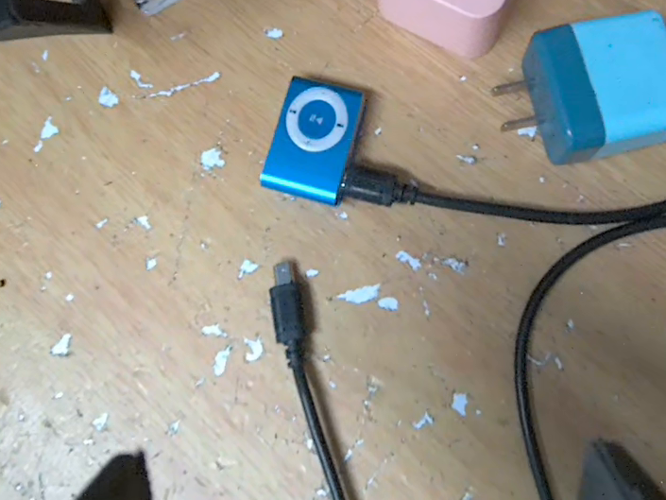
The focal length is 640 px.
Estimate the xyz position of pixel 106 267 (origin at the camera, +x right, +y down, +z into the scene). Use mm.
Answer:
(-82, 4, 239)

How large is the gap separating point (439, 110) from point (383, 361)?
0.086 meters

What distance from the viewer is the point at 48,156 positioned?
0.247m

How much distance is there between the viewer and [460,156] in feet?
0.748

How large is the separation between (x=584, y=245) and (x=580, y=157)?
0.093ft

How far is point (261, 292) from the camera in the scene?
23.1cm

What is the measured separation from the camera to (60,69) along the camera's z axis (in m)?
0.252

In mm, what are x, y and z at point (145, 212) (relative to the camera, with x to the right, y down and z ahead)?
(-70, -15, 240)

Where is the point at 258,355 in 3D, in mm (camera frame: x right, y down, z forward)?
(-25, 31, 228)

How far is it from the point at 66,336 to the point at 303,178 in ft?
0.327

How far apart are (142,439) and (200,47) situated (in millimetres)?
134

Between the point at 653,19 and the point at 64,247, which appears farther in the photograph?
the point at 64,247

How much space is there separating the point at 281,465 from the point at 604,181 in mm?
142

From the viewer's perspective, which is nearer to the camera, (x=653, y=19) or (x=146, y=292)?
(x=653, y=19)

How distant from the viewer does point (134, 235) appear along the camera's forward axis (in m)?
0.239

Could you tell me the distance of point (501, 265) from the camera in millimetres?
222

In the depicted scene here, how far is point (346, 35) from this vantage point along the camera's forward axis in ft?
0.788

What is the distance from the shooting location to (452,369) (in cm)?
22.0

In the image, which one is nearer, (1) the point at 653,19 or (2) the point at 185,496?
(1) the point at 653,19

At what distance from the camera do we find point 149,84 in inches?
9.70

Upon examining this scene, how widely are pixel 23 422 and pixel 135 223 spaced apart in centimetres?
7.2
